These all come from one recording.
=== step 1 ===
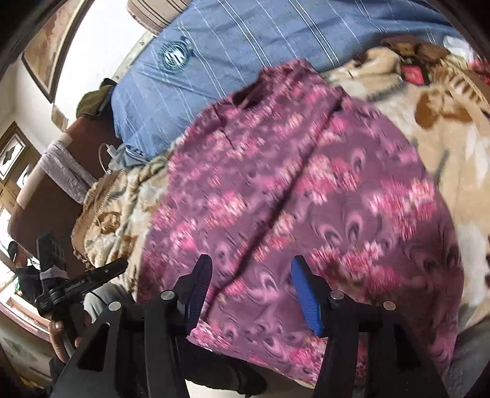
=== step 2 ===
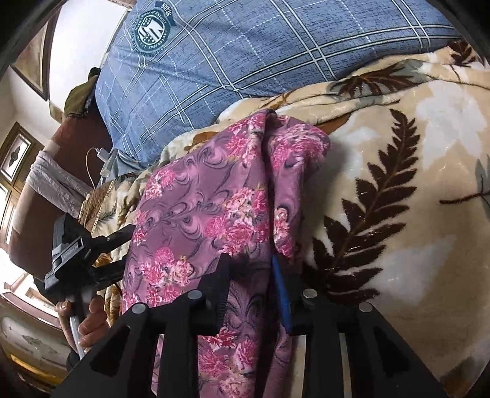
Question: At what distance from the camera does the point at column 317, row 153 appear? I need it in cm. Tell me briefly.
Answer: About 11.7 cm from the camera.

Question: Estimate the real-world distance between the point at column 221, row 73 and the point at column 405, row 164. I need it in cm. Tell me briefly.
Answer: 29.3 cm or so.

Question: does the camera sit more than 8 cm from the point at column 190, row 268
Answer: yes

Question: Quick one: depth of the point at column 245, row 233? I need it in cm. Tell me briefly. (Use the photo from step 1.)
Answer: Roughly 19.0 cm.

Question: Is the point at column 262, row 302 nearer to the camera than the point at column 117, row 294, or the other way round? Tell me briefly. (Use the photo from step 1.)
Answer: The point at column 262, row 302.

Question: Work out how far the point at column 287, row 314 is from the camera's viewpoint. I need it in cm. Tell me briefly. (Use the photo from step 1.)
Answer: Roughly 14.1 cm.

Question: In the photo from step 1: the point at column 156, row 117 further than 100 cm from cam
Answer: no

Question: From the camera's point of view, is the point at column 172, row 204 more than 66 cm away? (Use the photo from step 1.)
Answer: no

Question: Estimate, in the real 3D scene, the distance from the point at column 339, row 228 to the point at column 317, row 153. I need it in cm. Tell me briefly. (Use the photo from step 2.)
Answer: Straight line: 5.2 cm.

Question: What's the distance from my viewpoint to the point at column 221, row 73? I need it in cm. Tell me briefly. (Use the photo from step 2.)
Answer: Approximately 25.3 cm.

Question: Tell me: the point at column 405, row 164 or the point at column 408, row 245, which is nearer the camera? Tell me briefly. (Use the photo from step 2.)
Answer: The point at column 408, row 245, I think.

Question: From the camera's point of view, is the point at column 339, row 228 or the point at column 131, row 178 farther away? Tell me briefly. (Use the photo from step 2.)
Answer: The point at column 131, row 178, I'd say.

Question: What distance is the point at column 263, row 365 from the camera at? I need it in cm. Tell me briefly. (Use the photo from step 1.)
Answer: Roughly 14.2 cm from the viewpoint.

